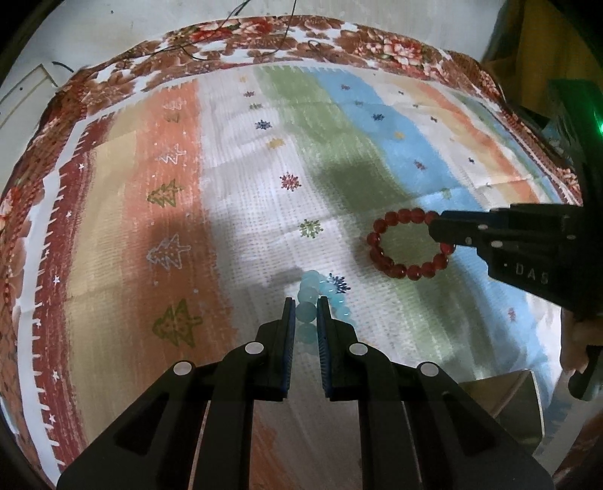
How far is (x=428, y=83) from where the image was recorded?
512 mm

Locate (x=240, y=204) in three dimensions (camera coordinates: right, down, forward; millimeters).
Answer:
(-61, -42, 211)

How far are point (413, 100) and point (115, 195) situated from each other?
0.570m

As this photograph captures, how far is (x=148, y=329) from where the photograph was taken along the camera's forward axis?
0.146 m

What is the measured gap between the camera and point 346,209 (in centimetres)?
22.7

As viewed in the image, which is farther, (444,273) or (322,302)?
(444,273)

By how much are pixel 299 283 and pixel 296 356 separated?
0.058 metres

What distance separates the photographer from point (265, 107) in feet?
0.987

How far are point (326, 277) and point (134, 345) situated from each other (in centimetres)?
17.1

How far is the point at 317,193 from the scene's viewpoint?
0.760 feet

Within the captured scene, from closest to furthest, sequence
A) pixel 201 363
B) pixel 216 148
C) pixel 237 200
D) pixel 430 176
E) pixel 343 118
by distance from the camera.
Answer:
pixel 201 363, pixel 237 200, pixel 216 148, pixel 430 176, pixel 343 118

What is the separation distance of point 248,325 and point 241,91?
0.369 m

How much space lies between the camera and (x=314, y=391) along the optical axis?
0.469 feet

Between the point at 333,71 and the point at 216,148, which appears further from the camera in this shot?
the point at 333,71

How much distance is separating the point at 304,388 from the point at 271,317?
0.193 feet

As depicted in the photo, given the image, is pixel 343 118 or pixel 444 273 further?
pixel 343 118

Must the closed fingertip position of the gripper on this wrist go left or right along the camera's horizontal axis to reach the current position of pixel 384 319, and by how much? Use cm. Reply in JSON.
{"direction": "right", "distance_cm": 6.5}

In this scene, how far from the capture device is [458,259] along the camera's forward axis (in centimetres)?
21.6

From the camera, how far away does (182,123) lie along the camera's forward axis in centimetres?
26.5

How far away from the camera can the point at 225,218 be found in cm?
20.3

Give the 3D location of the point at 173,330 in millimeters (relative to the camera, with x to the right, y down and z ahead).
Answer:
(-101, 63, 150)

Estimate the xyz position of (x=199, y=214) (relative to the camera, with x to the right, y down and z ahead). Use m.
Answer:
(-0.099, -0.032, 0.201)

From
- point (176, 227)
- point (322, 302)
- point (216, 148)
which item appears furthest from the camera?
point (216, 148)

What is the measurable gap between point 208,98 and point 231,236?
0.281m

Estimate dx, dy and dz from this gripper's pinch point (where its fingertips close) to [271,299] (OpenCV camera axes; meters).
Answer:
(-0.026, 0.004, 0.044)

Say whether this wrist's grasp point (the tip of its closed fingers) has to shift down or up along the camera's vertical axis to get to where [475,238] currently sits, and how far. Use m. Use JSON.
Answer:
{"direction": "up", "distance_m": 0.041}

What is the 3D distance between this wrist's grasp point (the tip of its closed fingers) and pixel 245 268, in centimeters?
7.4
